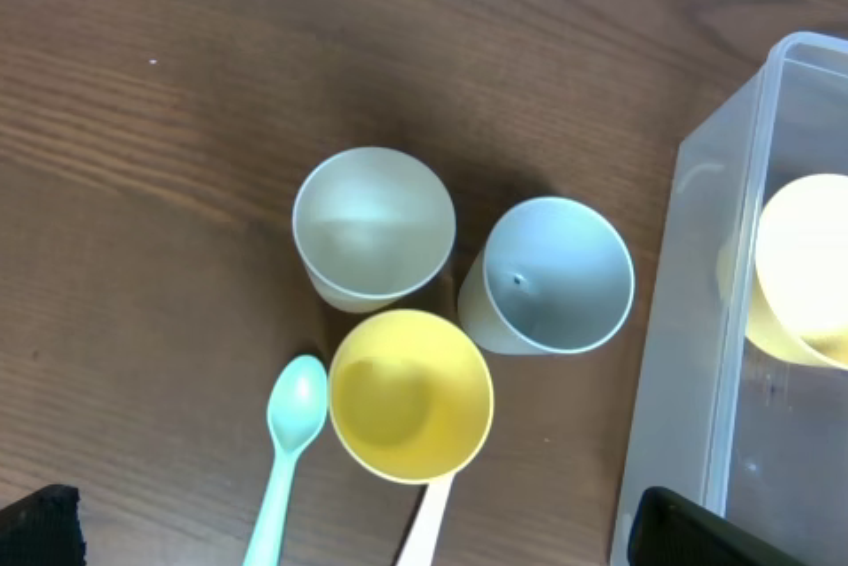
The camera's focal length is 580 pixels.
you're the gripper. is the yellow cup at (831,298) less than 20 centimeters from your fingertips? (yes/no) No
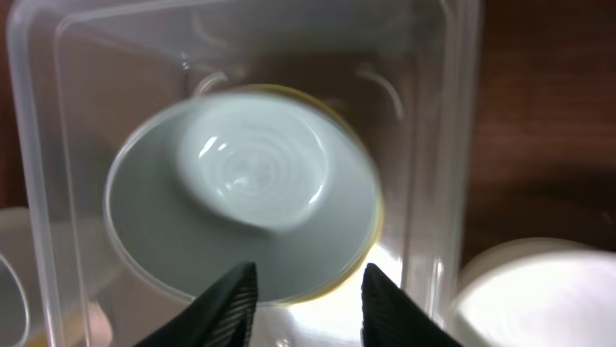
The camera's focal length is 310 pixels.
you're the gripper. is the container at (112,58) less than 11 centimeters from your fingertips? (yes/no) No
